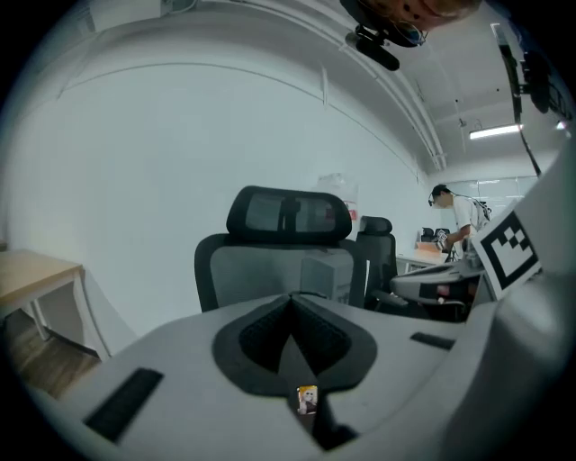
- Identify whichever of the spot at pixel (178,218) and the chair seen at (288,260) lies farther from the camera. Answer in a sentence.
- Between the spot at pixel (178,218) and the chair seen at (288,260), the more distant from the lens is the spot at pixel (178,218).
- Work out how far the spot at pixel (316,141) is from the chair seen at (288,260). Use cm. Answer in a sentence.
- From the spot at pixel (316,141) to the chair seen at (288,260) it is 86.5 cm.
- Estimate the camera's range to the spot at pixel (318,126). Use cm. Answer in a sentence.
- From where the picture was taken, the spot at pixel (318,126) is about 84.8 cm away.
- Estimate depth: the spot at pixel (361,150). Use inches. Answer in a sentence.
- Along the camera's viewing axis, the spot at pixel (361,150) is 42.2 in out.
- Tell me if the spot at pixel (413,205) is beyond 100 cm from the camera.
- yes
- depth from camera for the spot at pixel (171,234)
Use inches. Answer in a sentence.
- Relative to the camera, the spot at pixel (171,234) sits at a depth of 20.1 in.
